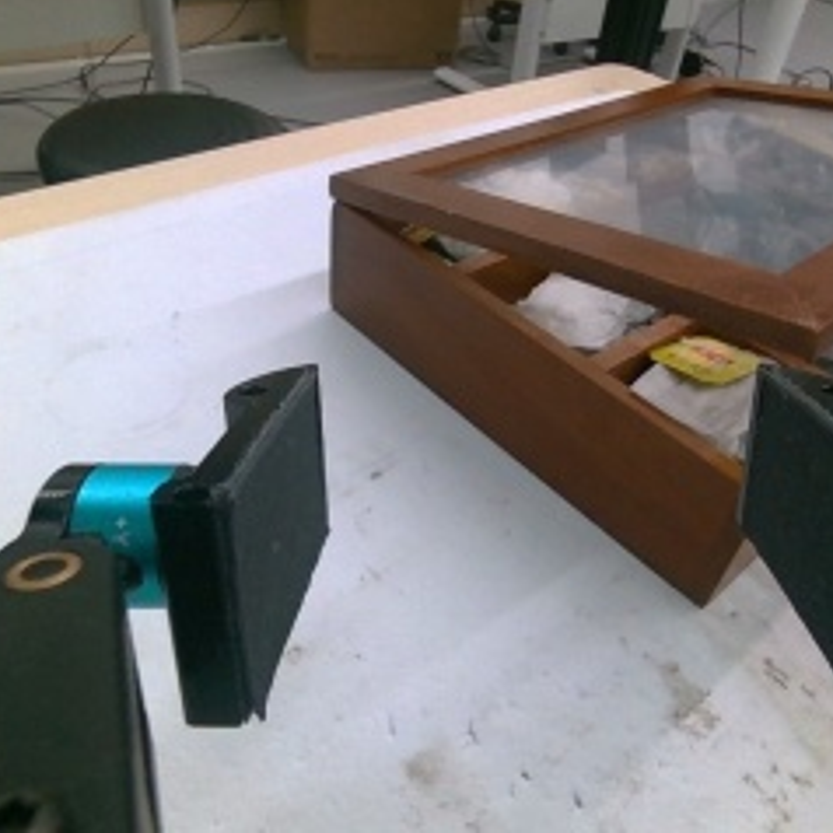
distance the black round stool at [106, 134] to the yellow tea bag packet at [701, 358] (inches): 36.7
